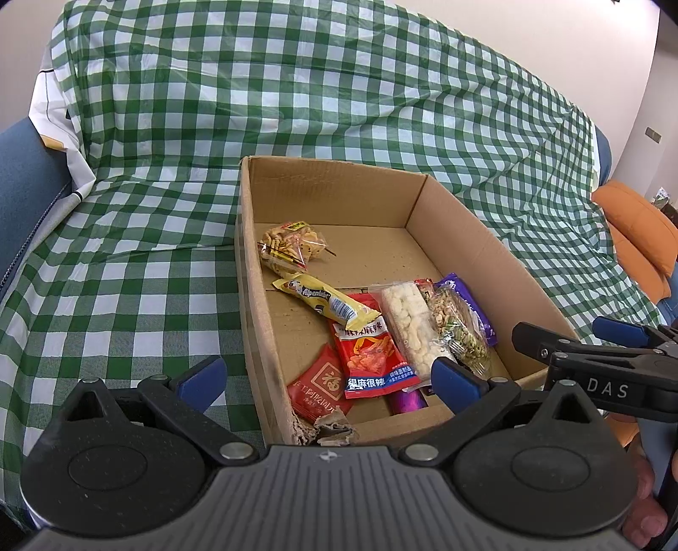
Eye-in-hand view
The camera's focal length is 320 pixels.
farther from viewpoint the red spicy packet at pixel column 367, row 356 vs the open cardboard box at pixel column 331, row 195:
The open cardboard box.
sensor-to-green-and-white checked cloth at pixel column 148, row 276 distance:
34.9 centimetres.
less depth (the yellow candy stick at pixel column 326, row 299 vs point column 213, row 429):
Point column 213, row 429.
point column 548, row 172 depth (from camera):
80.3 centimetres.
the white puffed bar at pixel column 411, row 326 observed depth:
29.2 centimetres.
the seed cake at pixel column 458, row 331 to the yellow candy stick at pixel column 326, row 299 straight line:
13.0 centimetres.
